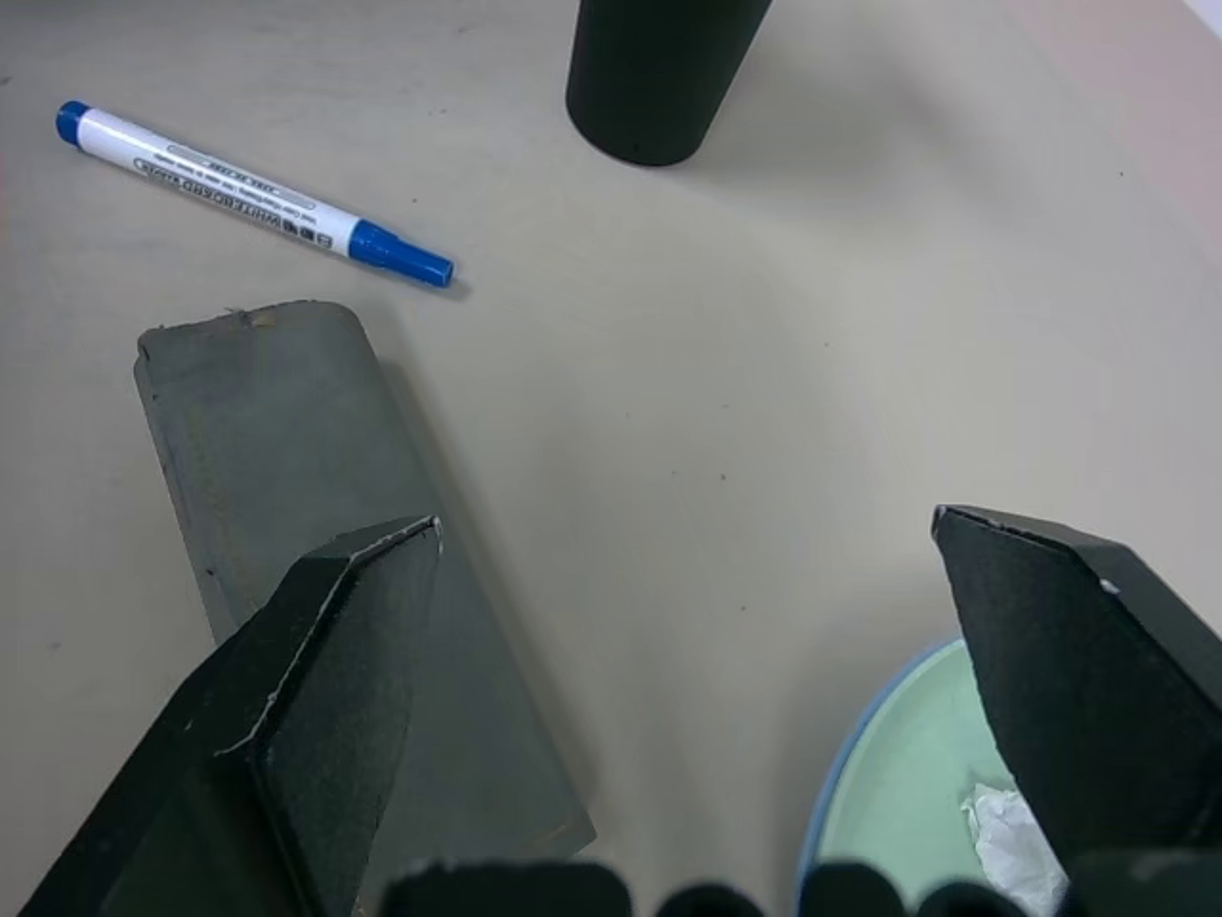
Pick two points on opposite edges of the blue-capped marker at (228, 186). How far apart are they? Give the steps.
Physical size ≈ 12.4 cm
Opposite edges: (58, 116), (449, 278)
Size in pixels = √((449 − 58)² + (278 − 116)²) = 423 px
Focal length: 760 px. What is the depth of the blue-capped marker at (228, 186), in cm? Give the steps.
Distance = focal length × physical size ÷ size in pixels = 760 × 12.4 ÷ 423 = 22.3 cm
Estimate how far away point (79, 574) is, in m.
0.172
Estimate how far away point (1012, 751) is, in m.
0.084
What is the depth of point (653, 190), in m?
0.279
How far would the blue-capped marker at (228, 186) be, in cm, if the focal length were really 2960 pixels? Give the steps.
Distance = focal length × physical size ÷ size in pixels = 2960 × 12.4 ÷ 423 = 86.8 cm
